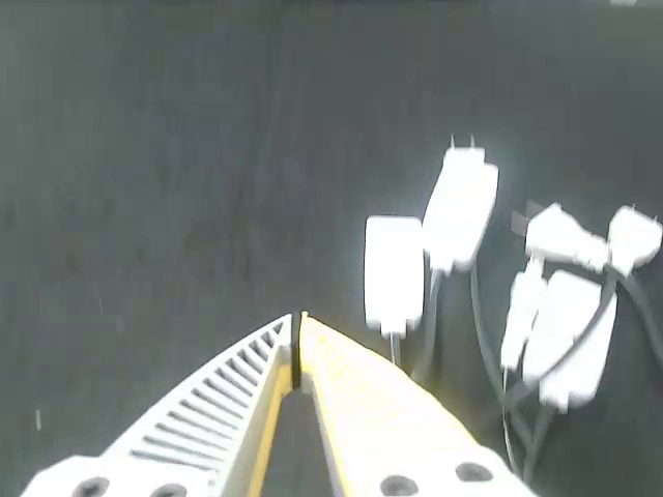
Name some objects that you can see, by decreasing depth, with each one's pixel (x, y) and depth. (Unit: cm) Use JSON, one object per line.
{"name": "white power plug", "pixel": [553, 234], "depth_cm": 25.6}
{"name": "white power adapter", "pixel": [460, 206], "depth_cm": 25.5}
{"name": "white power plug", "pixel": [634, 238], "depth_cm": 25.4}
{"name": "gray cable", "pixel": [631, 284], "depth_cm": 25.3}
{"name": "white power adapter", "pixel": [394, 252], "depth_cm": 24.6}
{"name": "gray cable", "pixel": [394, 339], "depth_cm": 23.8}
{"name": "white power plug", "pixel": [529, 286], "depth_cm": 23.3}
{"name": "gray cable", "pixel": [420, 373], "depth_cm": 23.0}
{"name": "white power adapter", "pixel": [570, 301], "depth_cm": 22.7}
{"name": "gray cable", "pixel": [517, 393], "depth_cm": 22.2}
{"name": "gray cable", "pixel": [546, 414], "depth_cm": 21.3}
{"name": "gray cable", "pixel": [520, 427], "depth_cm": 21.0}

